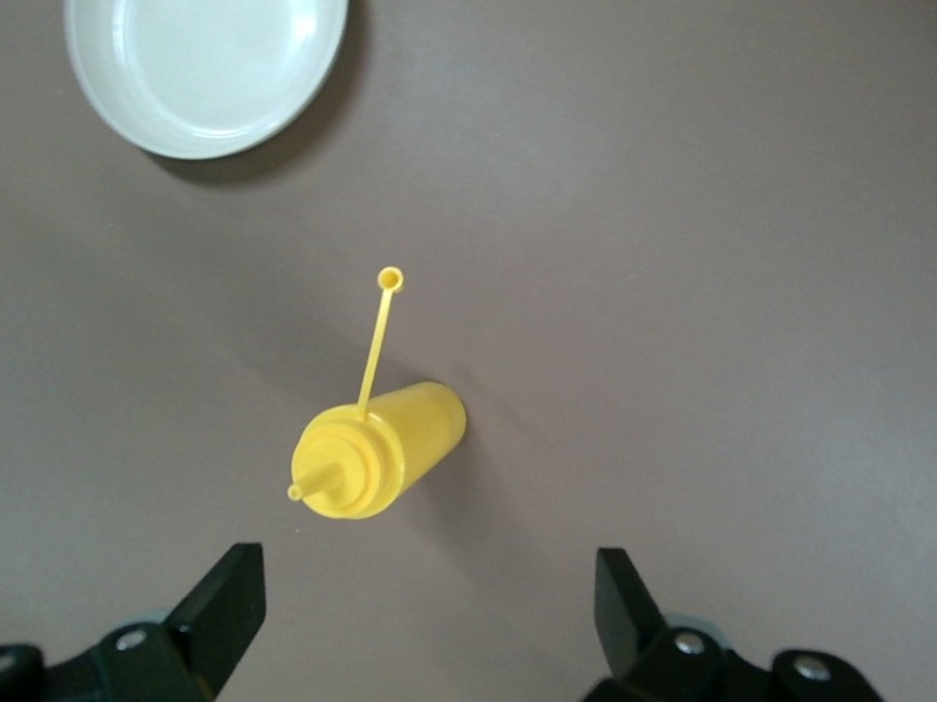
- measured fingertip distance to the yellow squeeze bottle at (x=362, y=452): 6.5 cm
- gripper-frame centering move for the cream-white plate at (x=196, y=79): 17.5 cm to the left, 22.0 cm up
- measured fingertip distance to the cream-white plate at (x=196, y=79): 37.6 cm
